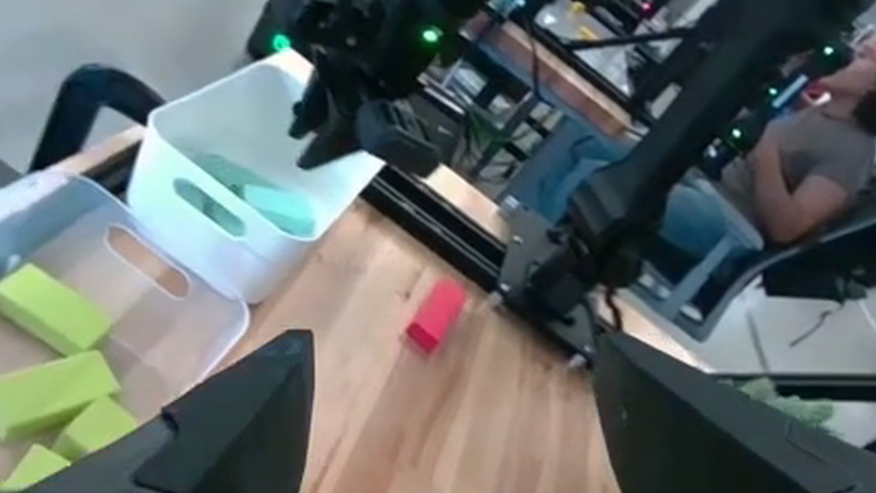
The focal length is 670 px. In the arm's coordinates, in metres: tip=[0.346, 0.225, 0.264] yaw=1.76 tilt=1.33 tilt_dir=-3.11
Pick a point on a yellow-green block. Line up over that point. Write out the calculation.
Yellow-green block: pixel (36, 301)
Going straight down, the gripper lands: below the picture
Gap right in the picture ≈ -0.099 m
Gap up in the picture ≈ 0.203 m
Picture right, in the arm's axes = (cos(yaw), sin(yaw)) = (cos(1.76), sin(1.76)) = (-0.188, 0.982)
Picture up, in the arm's axes = (-sin(yaw), cos(yaw)) = (-0.982, -0.188)
Move = gap right × picture right + gap up × picture up = -0.099 × (-0.188, 0.982) + 0.203 × (-0.982, -0.188) = (-0.181, -0.135) m
Target = tip + move = (0.346, 0.225) + (-0.181, -0.135) = (0.165, 0.090) m
Distance to move = √((-0.181)² + (-0.135)²) = 0.226 m
Lined up before the move (within 0.02 m)? 0.226 ≥ 0.02, so no
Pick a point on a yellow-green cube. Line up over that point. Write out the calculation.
Yellow-green cube: pixel (104, 421)
Going straight down, the gripper lands: below the picture
Gap right in the picture ≈ -0.040 m
Gap up in the picture ≈ 0.137 m
Picture right, in the arm's axes = (cos(yaw), sin(yaw)) = (cos(1.76), sin(1.76)) = (-0.188, 0.982)
Picture up, in the arm's axes = (-sin(yaw), cos(yaw)) = (-0.982, -0.188)
Move = gap right × picture right + gap up × picture up = -0.040 × (-0.188, 0.982) + 0.137 × (-0.982, -0.188) = (-0.127, -0.065) m
Target = tip + move = (0.346, 0.225) + (-0.127, -0.065) = (0.219, 0.160) m
Distance to move = √((-0.127)² + (-0.065)²) = 0.143 m
Lined up before the move (within 0.02 m)? 0.143 ≥ 0.02, so no
